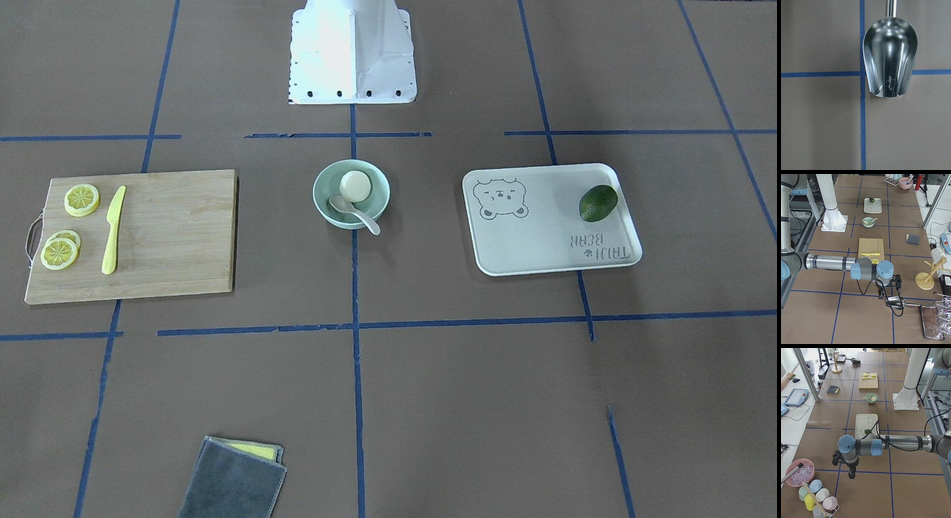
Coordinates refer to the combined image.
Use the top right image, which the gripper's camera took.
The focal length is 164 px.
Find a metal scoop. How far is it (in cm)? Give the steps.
Location: (890, 56)
Endpoints: (863, 48), (917, 48)
Size in pixels = 917 - 863 = 54 px
True size ≈ 9.6 cm
Distance from the camera = focal length × true size / size in pixels = 164 × 9.6 / 54 = 29.2 cm
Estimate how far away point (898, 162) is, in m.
0.33
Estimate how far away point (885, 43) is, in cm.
29.6
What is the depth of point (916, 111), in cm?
32.9
